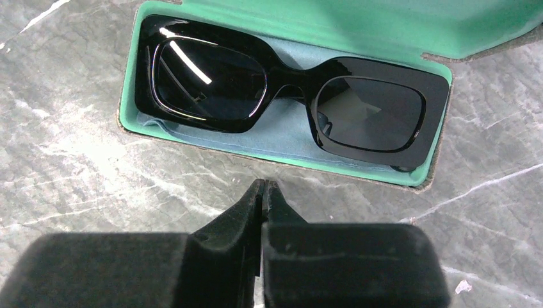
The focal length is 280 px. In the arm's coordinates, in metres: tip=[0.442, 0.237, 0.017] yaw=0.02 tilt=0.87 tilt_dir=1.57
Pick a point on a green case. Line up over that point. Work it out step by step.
Green case: pixel (389, 30)
Where the gripper would land: (266, 186)
Offset right in the picture ~ 0.055 m
Offset up in the picture ~ 0.072 m
Picture right, in the arm's axes = (cos(yaw), sin(yaw)) = (cos(0.02), sin(0.02)) = (1.000, 0.020)
Picture up, in the arm's axes = (-sin(yaw), cos(yaw)) = (-0.020, 1.000)
Move = offset right * picture right + offset up * picture up = 0.055 * (1.000, 0.020) + 0.072 * (-0.020, 1.000) = (0.054, 0.073) m
Goal = tip + move = (0.442, 0.237) + (0.054, 0.073) = (0.496, 0.310) m
Distance to move = sqrt(0.054**2 + 0.073**2) = 0.091 m
Lined up already (within 0.02 m)? 0.091 >= 0.02, so no
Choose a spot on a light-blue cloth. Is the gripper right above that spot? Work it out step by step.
Light-blue cloth: pixel (280, 138)
Where the gripper would land: (266, 186)
Offset right in the picture ~ 0.008 m
Offset up in the picture ~ 0.026 m
Picture right, in the arm's axes = (cos(yaw), sin(yaw)) = (cos(0.02), sin(0.02)) = (1.000, 0.020)
Picture up, in the arm's axes = (-sin(yaw), cos(yaw)) = (-0.020, 1.000)
Move = offset right * picture right + offset up * picture up = 0.008 * (1.000, 0.020) + 0.026 * (-0.020, 1.000) = (0.007, 0.026) m
Goal = tip + move = (0.442, 0.237) + (0.007, 0.026) = (0.449, 0.263) m
Distance to move = sqrt(0.007**2 + 0.026**2) = 0.027 m
Lined up (within 0.02 m)? 0.027 >= 0.02, so no
